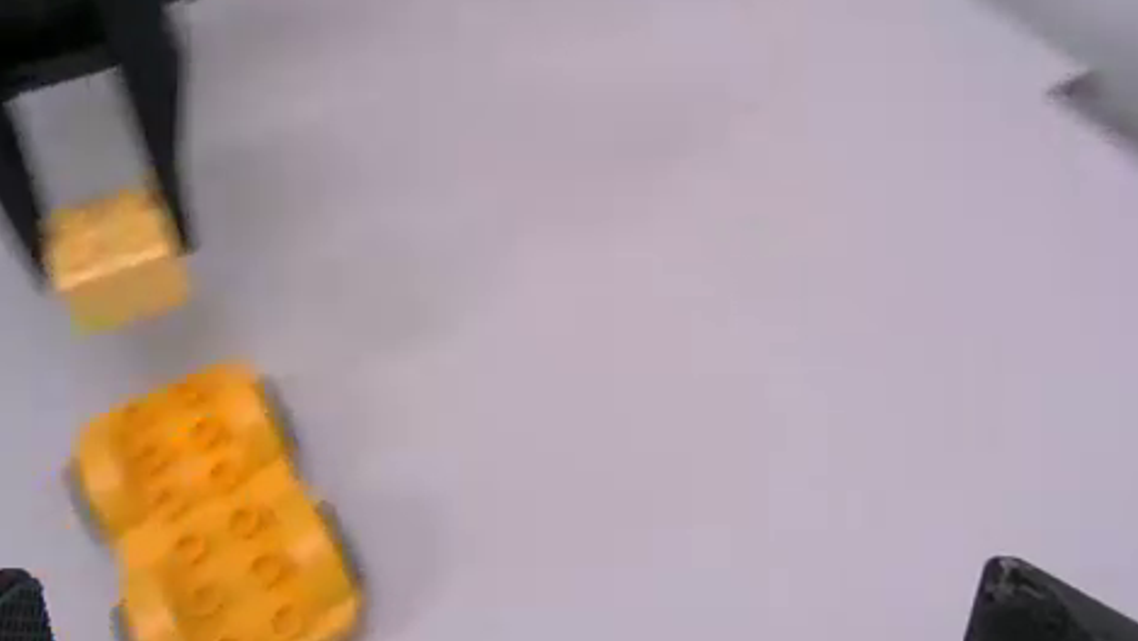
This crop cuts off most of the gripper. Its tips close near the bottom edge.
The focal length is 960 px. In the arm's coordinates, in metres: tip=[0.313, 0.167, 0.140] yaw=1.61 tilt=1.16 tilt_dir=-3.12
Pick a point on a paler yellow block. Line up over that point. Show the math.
Paler yellow block: pixel (112, 251)
Where the gripper would land: below the picture
Offset right in the picture ≈ -0.102 m
Offset up in the picture ≈ 0.133 m
Picture right, in the arm's axes = (cos(yaw), sin(yaw)) = (cos(1.61), sin(1.61)) = (-0.039, 0.999)
Picture up, in the arm's axes = (-sin(yaw), cos(yaw)) = (-0.999, -0.039)
Move = offset right · picture right + offset up · picture up = -0.102 · (-0.039, 0.999) + 0.133 · (-0.999, -0.039) = (-0.129, -0.107) m
Target = tip + move = (0.313, 0.167) + (-0.129, -0.107) = (0.184, 0.060) m
Distance to move = √((-0.129)² + (-0.107)²) = 0.168 m
Lined up before the move (within 0.02 m)? 0.168 ≥ 0.02, so no
